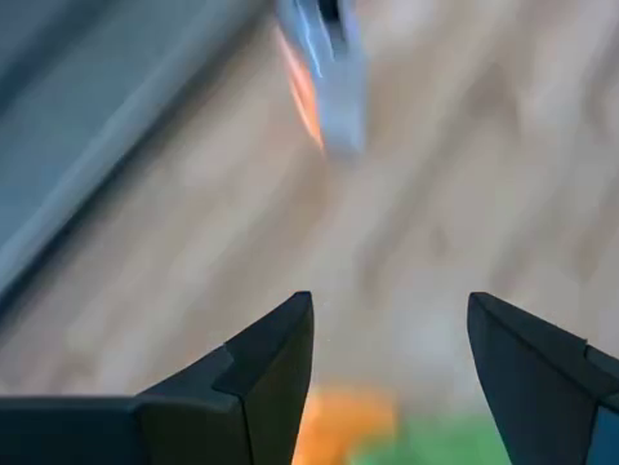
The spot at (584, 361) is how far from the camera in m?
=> 0.064
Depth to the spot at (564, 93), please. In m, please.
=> 0.404
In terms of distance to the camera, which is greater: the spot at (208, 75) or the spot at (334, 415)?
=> spot at (208, 75)
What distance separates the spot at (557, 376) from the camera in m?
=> 0.062
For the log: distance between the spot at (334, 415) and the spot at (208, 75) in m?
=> 0.349
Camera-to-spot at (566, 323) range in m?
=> 0.349
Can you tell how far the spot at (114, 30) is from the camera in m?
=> 0.475
